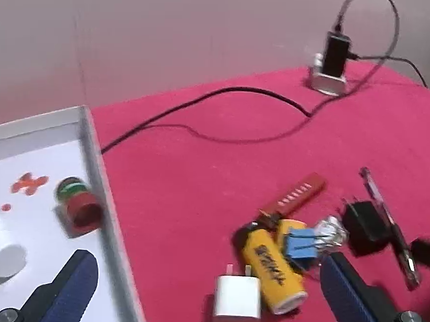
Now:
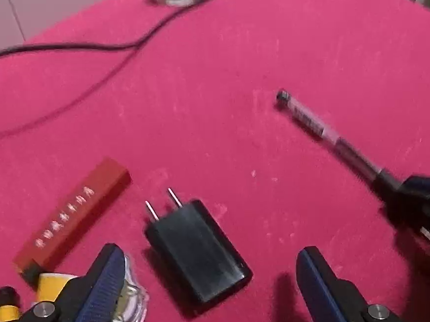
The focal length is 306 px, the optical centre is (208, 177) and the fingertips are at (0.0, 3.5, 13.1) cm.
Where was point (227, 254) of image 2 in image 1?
[385, 224]
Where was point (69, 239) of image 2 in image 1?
[297, 206]
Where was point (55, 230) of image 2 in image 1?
[290, 199]
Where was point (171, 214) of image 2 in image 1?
[357, 203]
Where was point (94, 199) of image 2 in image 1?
[311, 190]
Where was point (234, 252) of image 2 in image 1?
[386, 224]
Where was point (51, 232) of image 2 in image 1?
[287, 199]
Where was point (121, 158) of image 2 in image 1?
[322, 175]
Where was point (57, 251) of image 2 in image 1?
[292, 210]
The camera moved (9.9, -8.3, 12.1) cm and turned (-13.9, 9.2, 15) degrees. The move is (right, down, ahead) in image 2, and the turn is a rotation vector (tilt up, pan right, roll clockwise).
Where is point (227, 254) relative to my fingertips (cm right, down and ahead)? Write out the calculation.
Match in image 1: (385, 224)
Lens distortion: large, but it has little effect on this depth
Without the rotation = (385, 224) rotated by (13.9, -9.2, -15) degrees = (322, 111)
Parallax in y = 111 - 254 = -143 px
Pixels from centre = 111 - 177 = -66 px
Depth = (focal length * move down - pixels from centre * move ahead) / parallax = (306 * (-8.3) - (-66) * 12.1) / (-143) = (-2539.8 - (-798.6)) / (-143) = -1741.2 / (-143) = 12.2 cm
Right of the camera = (x - centre x) * depth / focal length = (227 - 208) * 12.2 / 306 = 0.8 cm
Down from the camera = (y - centre y) * depth / focal length = (254 - 177) * 12.2 / 306 = 3.1 cm
Offset = (right, down, depth) - fingertips = (0.8, 3.1, 12.2) - (0.0, 3.5, 13.1) = (0.8, -0.4, -0.9) cm
Between the fingers? yes
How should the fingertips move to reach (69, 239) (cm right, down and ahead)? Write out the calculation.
Match in image 1: (297, 206)
Lens distortion: too large to triangulate
Estimated depth: about 13.9 cm
Right of the camera: about -6.9 cm
Down from the camera: about 3.1 cm
Offset = (right, down, depth) - fingertips = (-6.9, 3.1, 13.9) - (0.0, 3.5, 13.1) = (-6.9, -0.4, 0.8) cm
Between the fingers? no
